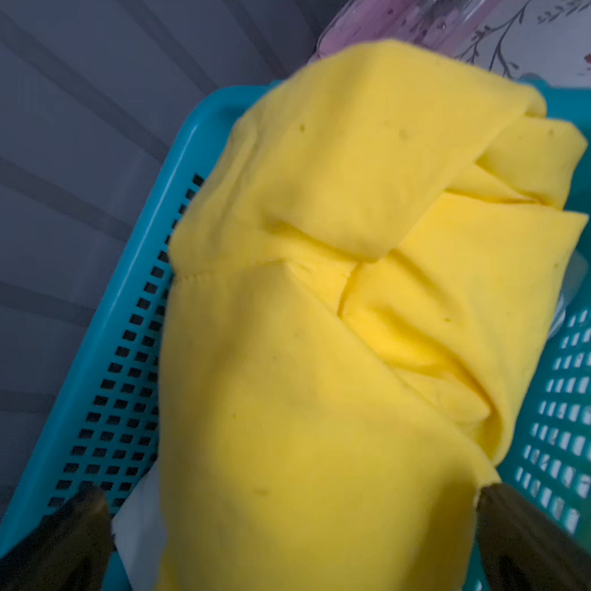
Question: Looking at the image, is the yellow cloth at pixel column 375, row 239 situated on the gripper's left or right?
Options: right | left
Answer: right

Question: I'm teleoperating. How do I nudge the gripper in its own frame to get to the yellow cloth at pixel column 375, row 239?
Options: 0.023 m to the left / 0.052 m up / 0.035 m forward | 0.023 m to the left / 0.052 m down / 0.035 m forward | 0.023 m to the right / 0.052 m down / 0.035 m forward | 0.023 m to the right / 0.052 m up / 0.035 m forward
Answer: 0.023 m to the right / 0.052 m up / 0.035 m forward

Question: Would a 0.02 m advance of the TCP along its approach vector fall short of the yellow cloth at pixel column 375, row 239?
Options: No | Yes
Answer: Yes

